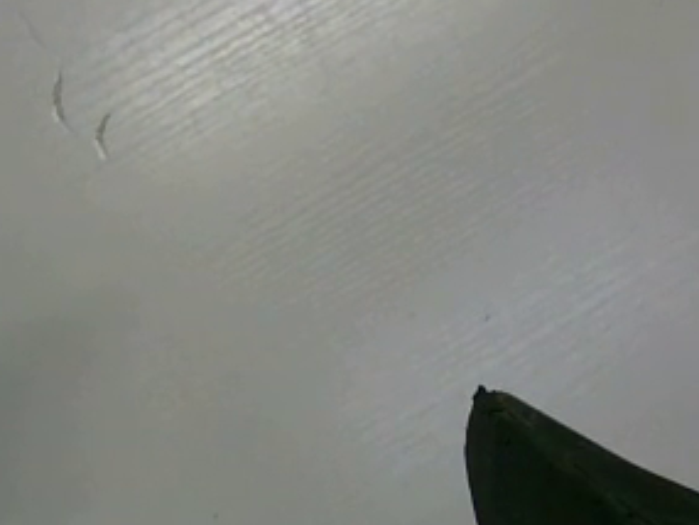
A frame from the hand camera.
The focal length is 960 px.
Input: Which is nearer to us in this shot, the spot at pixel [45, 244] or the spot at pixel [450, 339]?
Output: the spot at pixel [45, 244]
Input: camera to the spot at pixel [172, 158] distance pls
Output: 302 millimetres
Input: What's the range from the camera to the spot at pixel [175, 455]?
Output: 314 millimetres
